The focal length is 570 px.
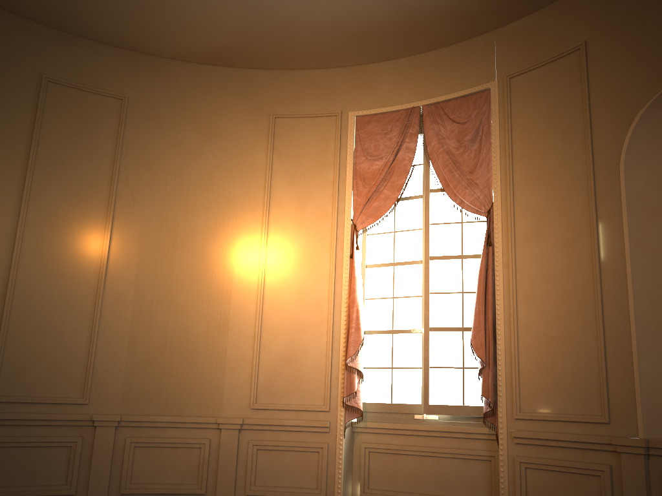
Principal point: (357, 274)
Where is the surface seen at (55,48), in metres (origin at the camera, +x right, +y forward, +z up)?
(-2.71, 5.14, 2.03)

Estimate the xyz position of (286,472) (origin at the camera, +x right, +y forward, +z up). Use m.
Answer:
(-0.60, 4.86, -1.68)

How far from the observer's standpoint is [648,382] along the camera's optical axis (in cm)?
366

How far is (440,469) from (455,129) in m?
2.90

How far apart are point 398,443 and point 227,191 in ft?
9.12

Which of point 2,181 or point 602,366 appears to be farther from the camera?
point 2,181

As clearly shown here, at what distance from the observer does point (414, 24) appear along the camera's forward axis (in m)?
4.96

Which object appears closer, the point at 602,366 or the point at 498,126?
the point at 602,366

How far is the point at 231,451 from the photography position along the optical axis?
16.0 ft

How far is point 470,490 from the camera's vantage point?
4.55 metres

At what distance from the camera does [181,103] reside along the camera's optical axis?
5521mm

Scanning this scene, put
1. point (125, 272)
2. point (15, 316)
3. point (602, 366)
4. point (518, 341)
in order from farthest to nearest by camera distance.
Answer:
1. point (125, 272)
2. point (15, 316)
3. point (518, 341)
4. point (602, 366)

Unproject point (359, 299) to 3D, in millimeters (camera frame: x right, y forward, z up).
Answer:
(20, 4968, -216)

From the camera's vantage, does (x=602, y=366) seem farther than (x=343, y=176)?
No

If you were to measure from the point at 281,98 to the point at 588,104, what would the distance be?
9.41 feet

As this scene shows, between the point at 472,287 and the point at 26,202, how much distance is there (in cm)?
381

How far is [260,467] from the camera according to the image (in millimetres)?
4884

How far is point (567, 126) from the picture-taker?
4357 mm

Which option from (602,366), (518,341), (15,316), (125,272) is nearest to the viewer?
(602,366)

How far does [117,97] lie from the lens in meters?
5.32

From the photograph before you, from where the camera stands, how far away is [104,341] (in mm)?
4897

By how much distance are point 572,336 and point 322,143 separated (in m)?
2.89

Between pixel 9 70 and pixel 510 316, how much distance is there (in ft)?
15.3
